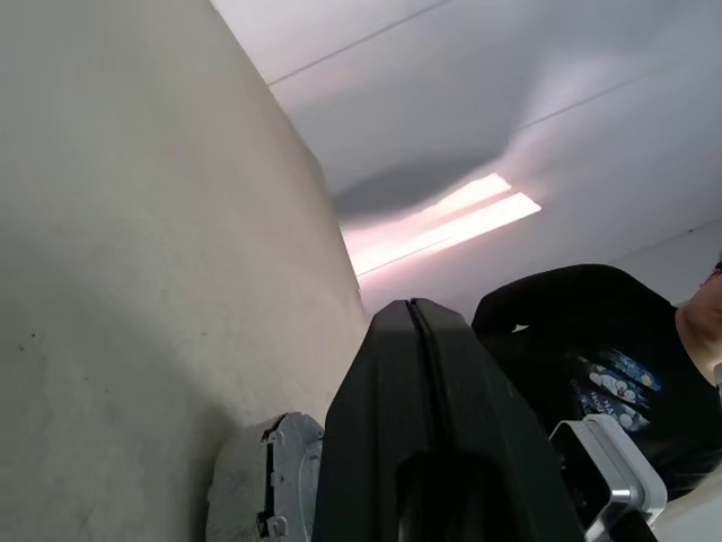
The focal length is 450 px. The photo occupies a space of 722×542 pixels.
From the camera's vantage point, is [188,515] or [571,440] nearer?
[188,515]

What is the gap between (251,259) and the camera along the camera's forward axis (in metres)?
0.330

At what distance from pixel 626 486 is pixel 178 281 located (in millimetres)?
223

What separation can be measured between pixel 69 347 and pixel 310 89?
30.40 inches

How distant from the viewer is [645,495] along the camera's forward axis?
0.604 ft

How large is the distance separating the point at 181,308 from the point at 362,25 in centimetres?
71.1

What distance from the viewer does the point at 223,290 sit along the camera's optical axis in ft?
0.865

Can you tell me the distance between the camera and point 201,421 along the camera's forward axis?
188 mm

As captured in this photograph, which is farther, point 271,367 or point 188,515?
point 271,367

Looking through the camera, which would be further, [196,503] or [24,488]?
[196,503]

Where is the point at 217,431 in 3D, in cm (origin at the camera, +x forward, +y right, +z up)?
(19.6, -6.4, -7.0)

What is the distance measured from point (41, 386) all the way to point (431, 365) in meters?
0.119

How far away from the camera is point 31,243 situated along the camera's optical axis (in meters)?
0.145

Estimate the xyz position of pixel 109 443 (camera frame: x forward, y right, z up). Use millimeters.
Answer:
(140, -80, -54)

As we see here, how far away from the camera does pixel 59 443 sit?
12.4 centimetres

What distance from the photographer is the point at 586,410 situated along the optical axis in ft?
2.449

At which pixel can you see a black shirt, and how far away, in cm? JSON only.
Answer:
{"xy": [586, 334], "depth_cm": 81.3}

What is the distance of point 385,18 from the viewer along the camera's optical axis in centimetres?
76.1
